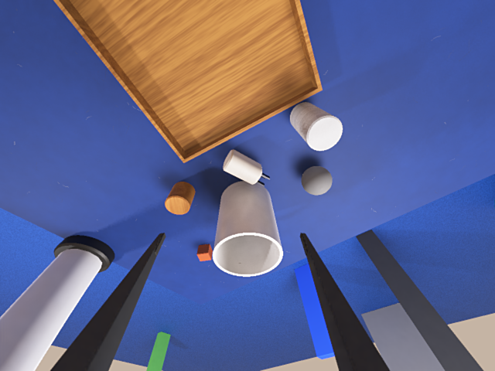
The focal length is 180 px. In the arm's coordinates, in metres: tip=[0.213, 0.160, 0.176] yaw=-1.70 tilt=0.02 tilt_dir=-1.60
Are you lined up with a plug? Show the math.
Plug: at (244, 168)
Spot straight below the gripper: (235, 171)
Offset right in the image ~ 0.011 m
Offset up in the image ~ 0.004 m
Image right, in the arm's axes = (cos(yaw), sin(yaw)) = (cos(-1.70), sin(-1.70)) = (-0.129, -0.992)
Image up, in the arm's axes = (-sin(yaw), cos(yaw)) = (0.992, -0.129)
Move = offset right * image right + offset up * image up = 0.011 * (-0.129, -0.992) + 0.004 * (0.992, -0.129) = (0.003, -0.011) m
New position = tip + move = (0.213, 0.160) + (0.003, -0.011) = (0.216, 0.149) m
Length of the move = sqrt(0.003**2 + (-0.011)**2) = 0.011 m
Lined up (within 0.02 m)? 0.011 < 0.02, so yes
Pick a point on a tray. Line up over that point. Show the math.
Tray: at (202, 62)
Spot straight below the gripper: (235, 171)
Offset right in the image ~ -0.032 m
Offset up in the image ~ 0.113 m
Image right, in the arm's axes = (cos(yaw), sin(yaw)) = (cos(-1.70), sin(-1.70)) = (-0.129, -0.992)
Image up, in the arm's axes = (-sin(yaw), cos(yaw)) = (0.992, -0.129)
Move = offset right * image right + offset up * image up = -0.032 * (-0.129, -0.992) + 0.113 * (0.992, -0.129) = (0.116, 0.017) m
New position = tip + move = (0.213, 0.160) + (0.116, 0.017) = (0.329, 0.177) m
Length of the move = sqrt(0.116**2 + 0.017**2) = 0.117 m
Already lined up (within 0.02 m)? 0.117 >= 0.02, so no
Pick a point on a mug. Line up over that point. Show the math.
Mug: at (247, 219)
Spot straight below the gripper: (235, 171)
Offset right in the image ~ 0.012 m
Offset up in the image ~ -0.033 m
Image right, in the arm's axes = (cos(yaw), sin(yaw)) = (cos(-1.70), sin(-1.70)) = (-0.129, -0.992)
Image up, in the arm's axes = (-sin(yaw), cos(yaw)) = (0.992, -0.129)
Move = offset right * image right + offset up * image up = 0.012 * (-0.129, -0.992) + (-0.033) * (0.992, -0.129) = (-0.034, -0.008) m
New position = tip + move = (0.213, 0.160) + (-0.034, -0.008) = (0.179, 0.152) m
Length of the move = sqrt((-0.034)**2 + (-0.008)**2) = 0.035 m
Already lined up (within 0.02 m)? 0.035 >= 0.02, so no
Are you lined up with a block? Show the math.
Block: at (204, 252)
Spot straight below the gripper: (235, 171)
Offset right in the image ~ -0.061 m
Offset up in the image ~ -0.173 m
Image right, in the arm's axes = (cos(yaw), sin(yaw)) = (cos(-1.70), sin(-1.70)) = (-0.129, -0.992)
Image up, in the arm's axes = (-sin(yaw), cos(yaw)) = (0.992, -0.129)
Move = offset right * image right + offset up * image up = -0.061 * (-0.129, -0.992) + (-0.173) * (0.992, -0.129) = (-0.164, 0.083) m
New position = tip + move = (0.213, 0.160) + (-0.164, 0.083) = (0.049, 0.243) m
Length of the move = sqrt((-0.164)**2 + 0.083**2) = 0.184 m
Lined up (within 0.02 m)? 0.184 >= 0.02, so no
